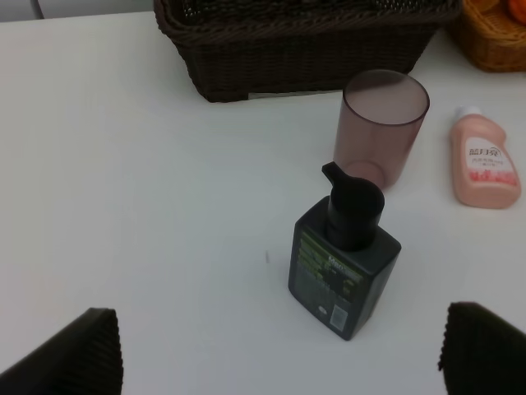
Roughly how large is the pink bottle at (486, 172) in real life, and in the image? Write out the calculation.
Real size ≈ 9.5 cm
Endpoints: (483, 116), (488, 207)
Apparent size = √((488 − 483)² + (207 − 116)²) = 91 px
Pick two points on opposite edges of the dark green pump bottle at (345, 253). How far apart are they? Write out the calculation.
Real size ≈ 6.9 cm
Endpoints: (295, 229), (389, 274)
Apparent size = √((389 − 295)² + (274 − 229)²) = 104 px
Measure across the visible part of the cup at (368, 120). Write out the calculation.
Real size ≈ 6.8 cm
Endpoints: (341, 109), (414, 140)
Apparent size = √((414 − 341)² + (140 − 109)²) = 79 px
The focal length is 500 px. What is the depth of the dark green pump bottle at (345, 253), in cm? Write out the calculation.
Distance from the camera = focal length × real size ÷ apparent size = 500 × 6.9 ÷ 104 = 33.2 cm
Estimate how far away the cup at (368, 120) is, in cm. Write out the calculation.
Distance from the camera = focal length × real size ÷ apparent size = 500 × 6.8 ÷ 79 = 43.0 cm
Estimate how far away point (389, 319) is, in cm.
41.2
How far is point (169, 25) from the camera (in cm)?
48.7
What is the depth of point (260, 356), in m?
0.39
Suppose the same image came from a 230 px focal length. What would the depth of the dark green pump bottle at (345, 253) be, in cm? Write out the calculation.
Distance from the camera = focal length × real size ÷ apparent size = 230 × 6.9 ÷ 104 = 15.3 cm
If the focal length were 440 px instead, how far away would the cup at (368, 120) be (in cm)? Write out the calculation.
Distance from the camera = focal length × real size ÷ apparent size = 440 × 6.8 ÷ 79 = 37.9 cm
